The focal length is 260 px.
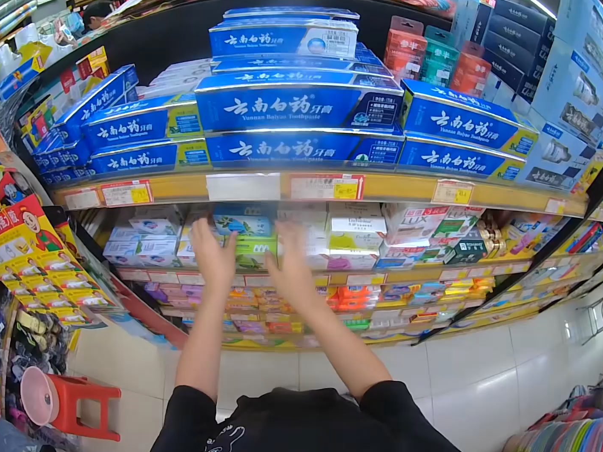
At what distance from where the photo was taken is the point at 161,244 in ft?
1.605

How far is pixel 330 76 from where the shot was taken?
0.245 meters

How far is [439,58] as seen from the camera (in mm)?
294

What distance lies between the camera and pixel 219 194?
1.090ft

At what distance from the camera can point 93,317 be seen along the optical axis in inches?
18.36

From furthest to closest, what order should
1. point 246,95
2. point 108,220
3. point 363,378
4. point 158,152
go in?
point 108,220
point 363,378
point 158,152
point 246,95

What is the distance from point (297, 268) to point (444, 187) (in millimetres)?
259

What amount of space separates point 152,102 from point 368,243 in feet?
1.364

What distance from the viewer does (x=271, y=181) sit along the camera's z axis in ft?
1.066

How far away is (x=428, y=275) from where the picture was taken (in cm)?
56.4

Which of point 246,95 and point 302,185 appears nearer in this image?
point 246,95

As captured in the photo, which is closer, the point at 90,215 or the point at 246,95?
the point at 246,95

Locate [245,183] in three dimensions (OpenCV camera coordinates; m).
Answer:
(-0.071, -0.054, 0.325)

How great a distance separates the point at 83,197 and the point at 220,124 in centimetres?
26.6

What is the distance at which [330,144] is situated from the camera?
29.3 centimetres

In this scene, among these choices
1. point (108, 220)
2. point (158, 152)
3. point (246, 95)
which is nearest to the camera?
point (246, 95)

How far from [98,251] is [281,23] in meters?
0.572

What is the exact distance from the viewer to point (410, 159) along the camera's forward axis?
30.5 centimetres

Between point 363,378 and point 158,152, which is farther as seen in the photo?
point 363,378

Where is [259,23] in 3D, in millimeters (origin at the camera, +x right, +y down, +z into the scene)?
(-53, -267, 264)

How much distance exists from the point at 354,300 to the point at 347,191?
47.5cm

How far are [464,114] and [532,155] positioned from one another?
6.84 inches

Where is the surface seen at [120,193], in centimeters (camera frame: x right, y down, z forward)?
(-26.4, -5.1, 31.5)
